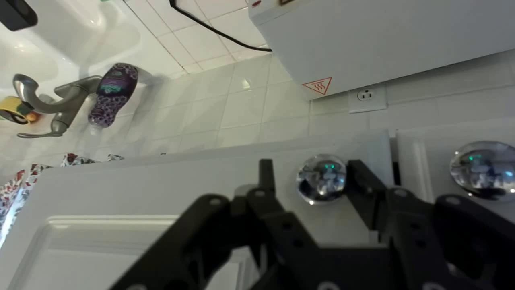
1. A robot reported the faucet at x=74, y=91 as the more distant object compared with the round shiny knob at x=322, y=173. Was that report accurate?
Yes.
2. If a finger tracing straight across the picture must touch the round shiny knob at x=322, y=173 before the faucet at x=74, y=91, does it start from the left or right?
Right.
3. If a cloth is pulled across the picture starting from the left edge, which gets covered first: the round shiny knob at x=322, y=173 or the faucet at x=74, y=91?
The faucet.
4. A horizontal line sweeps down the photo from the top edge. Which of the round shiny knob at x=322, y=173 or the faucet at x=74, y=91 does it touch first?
The faucet.
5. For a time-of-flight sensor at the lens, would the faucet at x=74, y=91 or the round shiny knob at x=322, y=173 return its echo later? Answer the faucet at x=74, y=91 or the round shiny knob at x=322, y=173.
The faucet.
